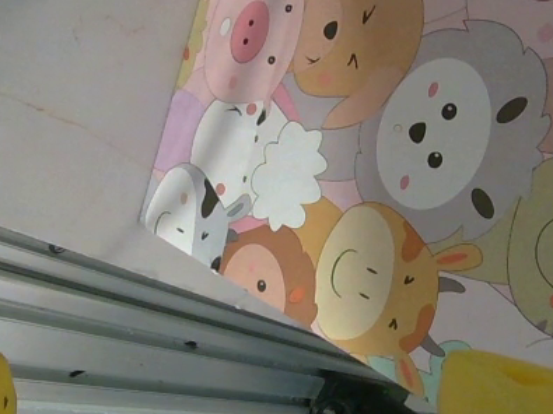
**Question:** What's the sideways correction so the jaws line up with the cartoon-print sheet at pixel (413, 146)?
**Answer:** 64 millimeters to the right

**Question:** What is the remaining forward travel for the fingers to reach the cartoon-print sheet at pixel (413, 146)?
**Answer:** 102 millimeters

